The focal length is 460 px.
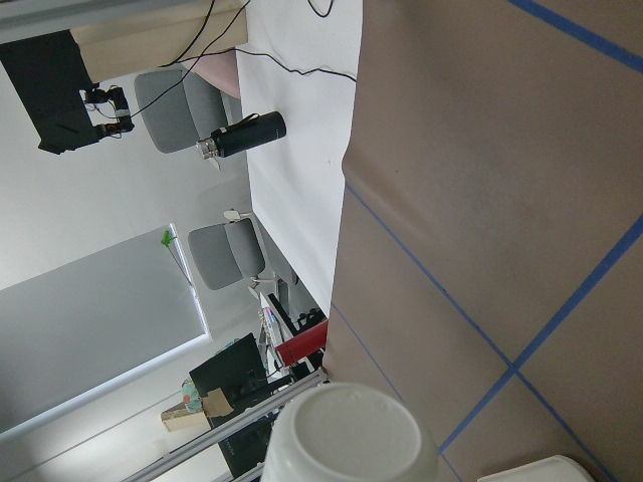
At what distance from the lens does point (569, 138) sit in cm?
41.1

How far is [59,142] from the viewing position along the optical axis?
1.127 meters

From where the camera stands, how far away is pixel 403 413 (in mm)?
215

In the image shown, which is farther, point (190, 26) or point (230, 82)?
point (230, 82)

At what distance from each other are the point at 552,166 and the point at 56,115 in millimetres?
1080

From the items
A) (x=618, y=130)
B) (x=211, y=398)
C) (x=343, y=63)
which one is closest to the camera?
(x=618, y=130)

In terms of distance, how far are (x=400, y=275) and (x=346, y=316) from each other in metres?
0.336

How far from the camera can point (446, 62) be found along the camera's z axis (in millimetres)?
499

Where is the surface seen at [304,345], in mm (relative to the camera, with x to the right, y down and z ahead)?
(-51, 306, 1334)

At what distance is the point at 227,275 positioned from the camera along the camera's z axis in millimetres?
3147

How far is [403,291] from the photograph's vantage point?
79.5 centimetres

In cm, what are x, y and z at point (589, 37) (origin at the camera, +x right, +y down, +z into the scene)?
(20.8, -15.8, 36.2)

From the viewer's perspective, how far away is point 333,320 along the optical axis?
1.182m

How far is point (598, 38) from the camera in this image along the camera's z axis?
35.6 cm

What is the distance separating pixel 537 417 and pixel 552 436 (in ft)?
0.090

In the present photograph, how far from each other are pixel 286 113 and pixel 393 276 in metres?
0.582

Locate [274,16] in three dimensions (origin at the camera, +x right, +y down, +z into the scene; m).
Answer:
(-0.105, -0.490, 1.020)

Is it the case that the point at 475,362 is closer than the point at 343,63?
Yes

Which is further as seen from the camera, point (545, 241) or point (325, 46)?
point (325, 46)

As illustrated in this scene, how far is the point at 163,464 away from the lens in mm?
1252

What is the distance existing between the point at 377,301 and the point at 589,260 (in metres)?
0.491

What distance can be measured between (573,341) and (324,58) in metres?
0.682

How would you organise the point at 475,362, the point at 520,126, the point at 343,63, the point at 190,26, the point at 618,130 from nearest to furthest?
the point at 618,130 < the point at 520,126 < the point at 475,362 < the point at 343,63 < the point at 190,26
